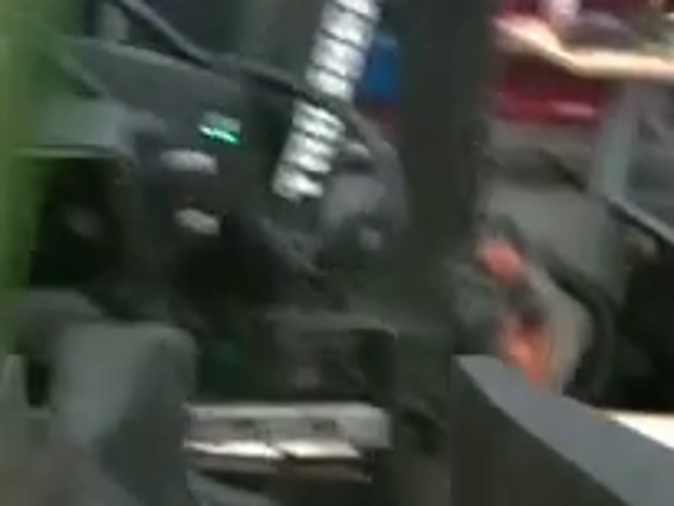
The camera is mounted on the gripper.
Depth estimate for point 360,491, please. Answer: 0.632 meters
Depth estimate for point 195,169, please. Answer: 0.343 meters
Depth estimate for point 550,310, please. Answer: 2.277 meters
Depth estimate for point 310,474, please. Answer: 0.639 meters
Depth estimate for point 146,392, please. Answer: 0.258 meters
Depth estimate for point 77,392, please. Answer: 0.249 meters
